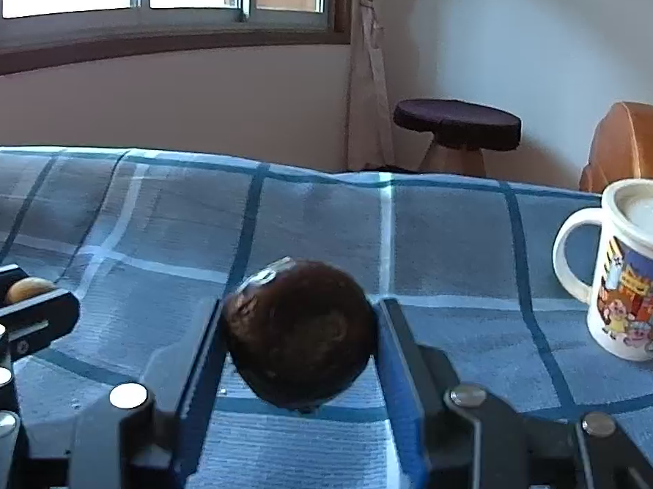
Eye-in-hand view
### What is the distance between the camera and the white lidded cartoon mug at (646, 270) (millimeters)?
198 mm

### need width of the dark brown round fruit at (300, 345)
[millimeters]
39 mm

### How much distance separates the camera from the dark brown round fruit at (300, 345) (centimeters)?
10.6 cm

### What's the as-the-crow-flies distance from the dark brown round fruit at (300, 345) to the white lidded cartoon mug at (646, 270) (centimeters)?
22.3 cm

